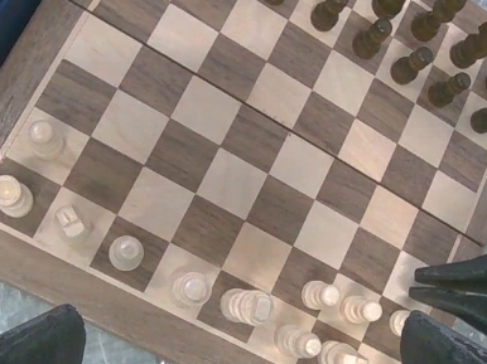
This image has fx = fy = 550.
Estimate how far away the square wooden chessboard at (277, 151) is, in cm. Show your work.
Physical span ≈ 28.4 cm
Edge pixels: (24, 32), (478, 247)
Apparent span = √((478 - 24)² + (247 - 32)²) = 502 px
Depth = focal length × physical span / apparent span = 550 × 28.4 / 502 = 31.1 cm
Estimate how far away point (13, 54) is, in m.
0.273
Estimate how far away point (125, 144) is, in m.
0.285
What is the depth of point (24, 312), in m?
0.290
